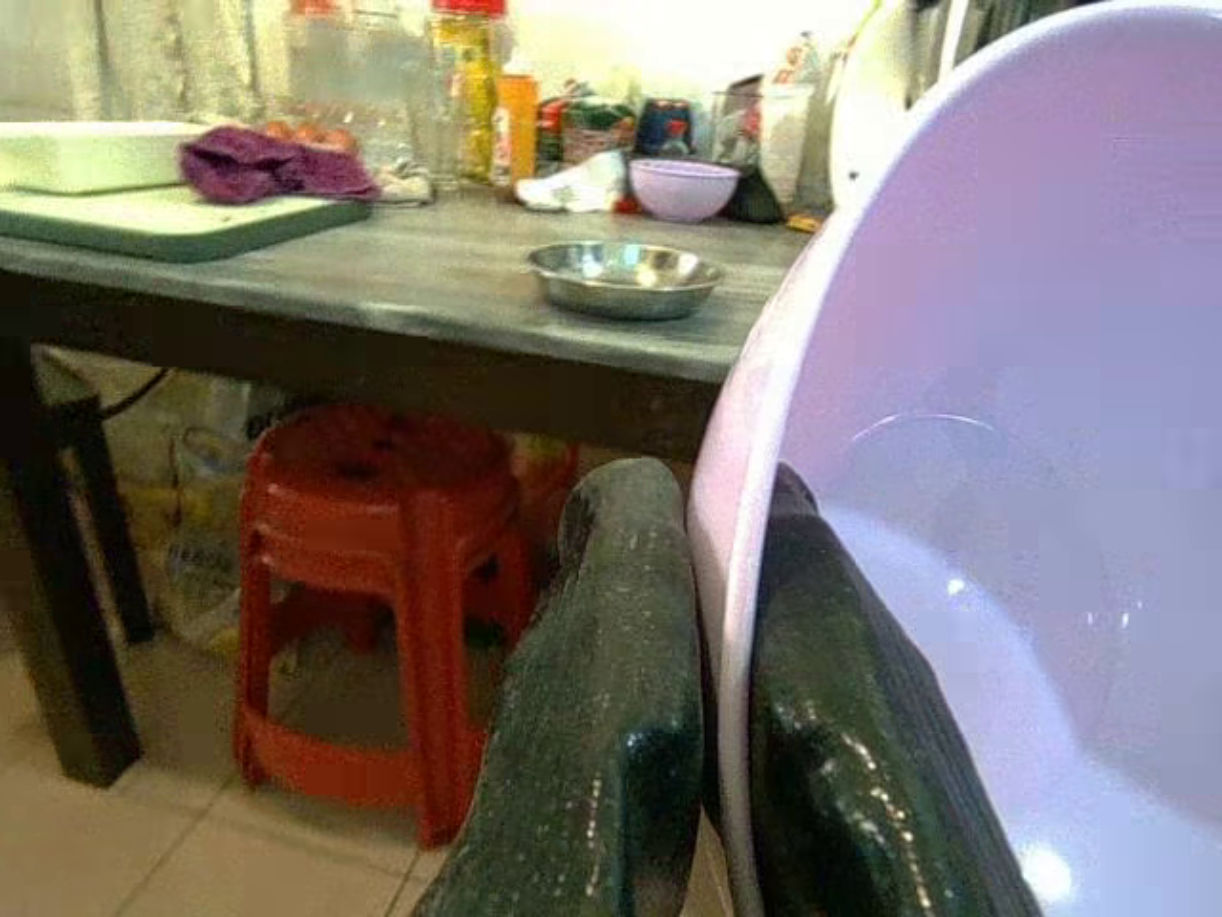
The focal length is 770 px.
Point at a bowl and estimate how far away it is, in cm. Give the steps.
Pixel: (676, 190)
Edges: (635, 187), (732, 194)
Apparent span = sqrt((732 - 635)**2 + (194 - 187)**2) = 97 px
Physical span ~ 12.1 cm
Distance from the camera = focal length * physical span / apparent span = 770 * 12.1 / 97 = 96.1 cm
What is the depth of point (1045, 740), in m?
0.139
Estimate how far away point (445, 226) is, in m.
0.848
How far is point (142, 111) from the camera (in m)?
1.245
